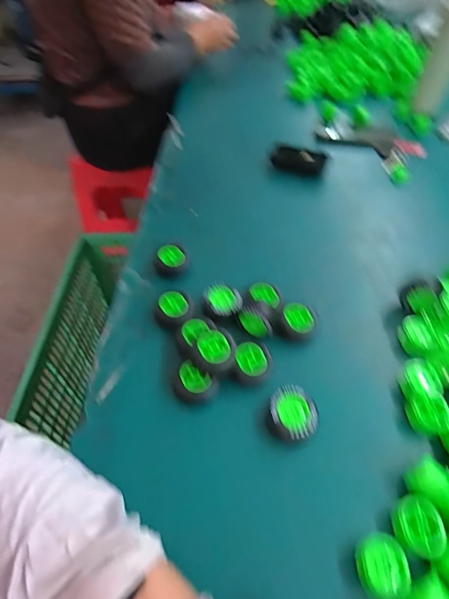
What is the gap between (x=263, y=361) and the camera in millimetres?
377

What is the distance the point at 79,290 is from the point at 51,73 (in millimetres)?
554

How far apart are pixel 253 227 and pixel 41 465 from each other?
51.4cm

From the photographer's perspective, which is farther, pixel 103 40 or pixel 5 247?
pixel 5 247

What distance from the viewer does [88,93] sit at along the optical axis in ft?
2.954

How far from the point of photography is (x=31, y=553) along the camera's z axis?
240 mm

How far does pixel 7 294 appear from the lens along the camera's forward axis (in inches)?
57.34

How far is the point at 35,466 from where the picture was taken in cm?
27.5

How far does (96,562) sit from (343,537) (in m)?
0.207

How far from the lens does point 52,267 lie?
1.616 metres

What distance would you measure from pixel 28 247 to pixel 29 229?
9.3 cm

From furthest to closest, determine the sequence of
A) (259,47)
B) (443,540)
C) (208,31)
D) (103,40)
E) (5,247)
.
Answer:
(5,247)
(259,47)
(208,31)
(103,40)
(443,540)

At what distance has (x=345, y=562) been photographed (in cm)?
29.5

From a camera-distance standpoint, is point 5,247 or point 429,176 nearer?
point 429,176

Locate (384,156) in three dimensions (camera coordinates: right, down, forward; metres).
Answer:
(0.306, -0.274, 0.673)

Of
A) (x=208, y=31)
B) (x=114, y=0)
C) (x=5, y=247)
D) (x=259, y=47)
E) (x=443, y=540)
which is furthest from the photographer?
(x=5, y=247)

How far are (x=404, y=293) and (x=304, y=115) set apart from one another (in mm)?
565

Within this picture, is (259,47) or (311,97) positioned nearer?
(311,97)

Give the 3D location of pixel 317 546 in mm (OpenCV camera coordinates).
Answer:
(82, 217, 309)

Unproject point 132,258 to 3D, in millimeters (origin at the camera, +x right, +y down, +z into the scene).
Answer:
(-130, -58, 495)

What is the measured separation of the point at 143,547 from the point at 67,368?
0.705 metres

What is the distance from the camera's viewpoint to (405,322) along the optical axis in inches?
16.23

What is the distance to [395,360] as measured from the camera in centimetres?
42.5
